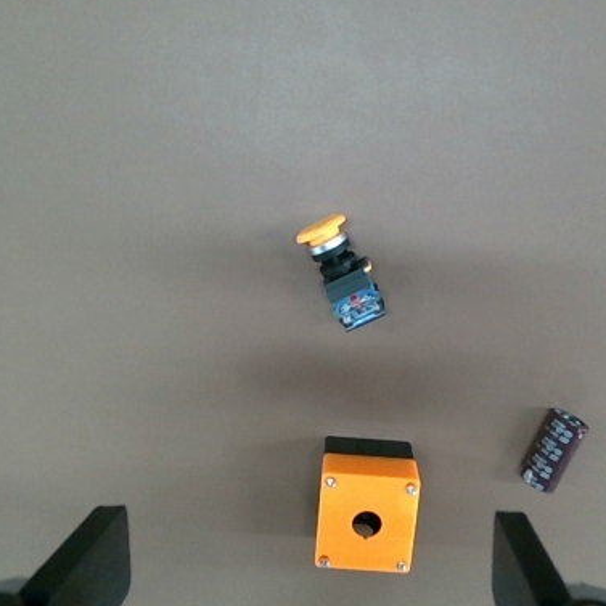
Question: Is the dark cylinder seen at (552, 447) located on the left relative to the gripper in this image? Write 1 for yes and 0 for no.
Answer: 0

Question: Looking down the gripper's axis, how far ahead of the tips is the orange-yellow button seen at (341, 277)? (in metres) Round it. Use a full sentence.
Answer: For the fingertips to be even with the orange-yellow button seen at (341, 277), the arm must advance 0.29 metres.

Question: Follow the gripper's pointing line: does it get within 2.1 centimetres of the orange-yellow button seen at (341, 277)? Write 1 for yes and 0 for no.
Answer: 0

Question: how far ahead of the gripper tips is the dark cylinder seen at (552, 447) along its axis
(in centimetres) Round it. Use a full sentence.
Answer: The gripper's remaining advance to be level with the dark cylinder seen at (552, 447) is 31 centimetres.

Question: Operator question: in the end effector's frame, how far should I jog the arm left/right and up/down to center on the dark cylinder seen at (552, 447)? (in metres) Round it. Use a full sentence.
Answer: Aligning the claw with the dark cylinder seen at (552, 447) in the gripper frame takes 0.17 metres right and 0.09 metres down.

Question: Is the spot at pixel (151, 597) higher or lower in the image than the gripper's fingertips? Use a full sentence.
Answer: The spot at pixel (151, 597) is lower in the image.

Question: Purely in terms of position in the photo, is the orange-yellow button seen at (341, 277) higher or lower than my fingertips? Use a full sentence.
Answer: In the photo, the orange-yellow button seen at (341, 277) appears higher than the fingertips.

